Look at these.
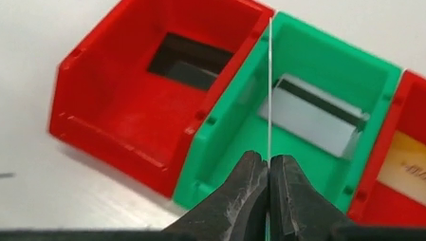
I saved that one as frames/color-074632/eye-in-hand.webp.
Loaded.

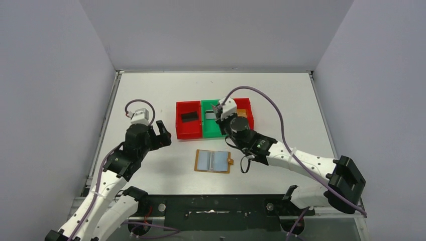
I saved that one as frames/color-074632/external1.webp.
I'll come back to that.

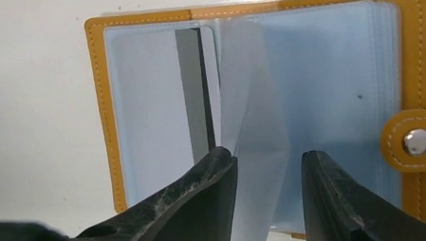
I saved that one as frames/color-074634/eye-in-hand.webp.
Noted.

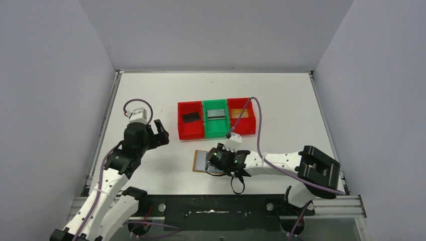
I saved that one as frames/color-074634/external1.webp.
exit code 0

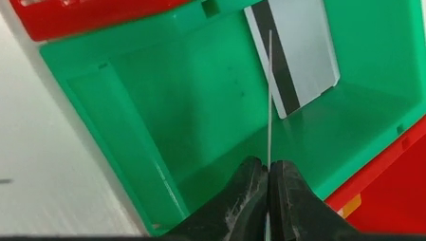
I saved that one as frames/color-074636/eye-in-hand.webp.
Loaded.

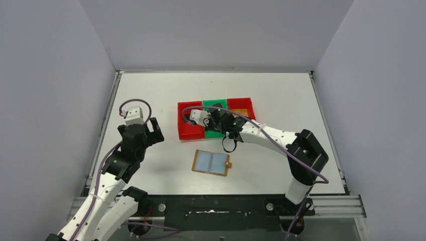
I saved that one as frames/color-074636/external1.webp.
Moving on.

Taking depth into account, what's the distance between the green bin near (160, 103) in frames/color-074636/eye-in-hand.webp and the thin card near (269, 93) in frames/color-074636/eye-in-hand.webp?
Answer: 7.2 cm
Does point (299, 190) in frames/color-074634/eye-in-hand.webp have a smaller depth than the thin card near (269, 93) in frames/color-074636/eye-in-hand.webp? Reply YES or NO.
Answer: YES
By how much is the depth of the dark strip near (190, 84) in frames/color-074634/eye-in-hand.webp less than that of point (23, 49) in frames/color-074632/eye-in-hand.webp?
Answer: 23.6 cm
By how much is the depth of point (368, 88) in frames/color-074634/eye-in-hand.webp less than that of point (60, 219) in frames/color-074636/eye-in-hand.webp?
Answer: 8.4 cm
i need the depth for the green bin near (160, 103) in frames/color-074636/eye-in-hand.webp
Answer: 23.8 cm
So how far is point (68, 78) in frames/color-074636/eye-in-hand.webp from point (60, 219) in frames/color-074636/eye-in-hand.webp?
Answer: 8.7 cm
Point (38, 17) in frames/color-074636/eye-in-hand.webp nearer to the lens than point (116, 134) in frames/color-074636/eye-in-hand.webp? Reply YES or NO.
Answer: YES
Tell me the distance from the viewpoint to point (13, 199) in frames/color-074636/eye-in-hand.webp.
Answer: 21.8 cm
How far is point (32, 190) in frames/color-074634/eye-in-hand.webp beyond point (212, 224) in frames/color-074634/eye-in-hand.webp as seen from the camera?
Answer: 15.9 cm
